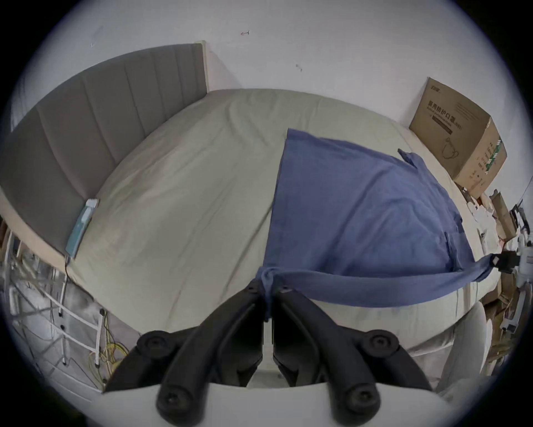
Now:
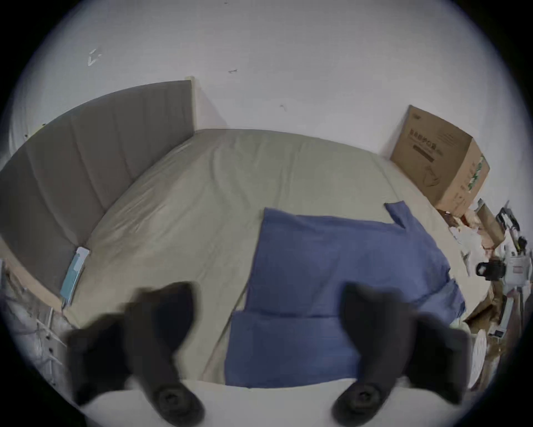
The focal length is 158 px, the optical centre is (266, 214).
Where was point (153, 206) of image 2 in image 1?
[167, 151]
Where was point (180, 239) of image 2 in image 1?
[195, 173]
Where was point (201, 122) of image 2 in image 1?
[214, 83]
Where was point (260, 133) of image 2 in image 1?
[276, 91]
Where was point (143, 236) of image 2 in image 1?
[156, 176]
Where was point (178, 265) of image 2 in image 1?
[192, 196]
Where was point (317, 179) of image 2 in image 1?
[336, 128]
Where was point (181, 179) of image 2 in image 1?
[197, 127]
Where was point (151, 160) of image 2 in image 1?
[164, 117]
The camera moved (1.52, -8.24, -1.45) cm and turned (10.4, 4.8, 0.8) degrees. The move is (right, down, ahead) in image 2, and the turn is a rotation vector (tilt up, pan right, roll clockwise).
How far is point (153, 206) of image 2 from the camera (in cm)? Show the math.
Same point in image 1: (167, 151)
Lens distortion: too large to triangulate
Estimated depth ≈ 37.0 cm
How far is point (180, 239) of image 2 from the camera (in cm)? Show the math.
Same point in image 1: (195, 173)
Lens distortion: too large to triangulate
Estimated depth ≈ 31.0 cm
